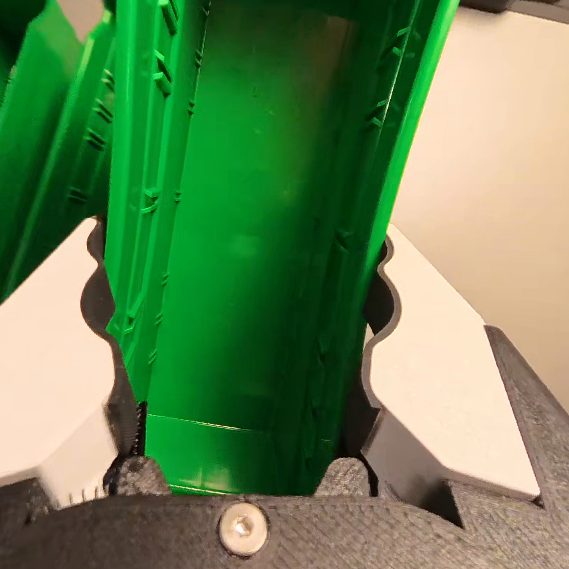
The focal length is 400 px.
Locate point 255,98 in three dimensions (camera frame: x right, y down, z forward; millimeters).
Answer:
(-16, -95, 196)

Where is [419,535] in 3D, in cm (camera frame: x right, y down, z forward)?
(1.6, 3.1, 5.5)

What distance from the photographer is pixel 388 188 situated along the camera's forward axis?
4.84 inches

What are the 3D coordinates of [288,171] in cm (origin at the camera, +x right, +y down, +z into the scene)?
(0.1, -5.9, 20.5)

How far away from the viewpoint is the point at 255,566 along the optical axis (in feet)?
0.17

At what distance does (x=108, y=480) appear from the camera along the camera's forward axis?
72 mm

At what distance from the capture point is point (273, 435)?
0.790 feet

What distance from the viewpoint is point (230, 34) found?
0.19 metres

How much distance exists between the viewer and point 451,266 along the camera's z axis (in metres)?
0.36

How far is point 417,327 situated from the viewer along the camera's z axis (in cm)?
9.2

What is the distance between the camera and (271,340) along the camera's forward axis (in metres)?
0.23

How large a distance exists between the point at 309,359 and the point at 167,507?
0.451ft

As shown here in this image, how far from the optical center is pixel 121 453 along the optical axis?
0.07m
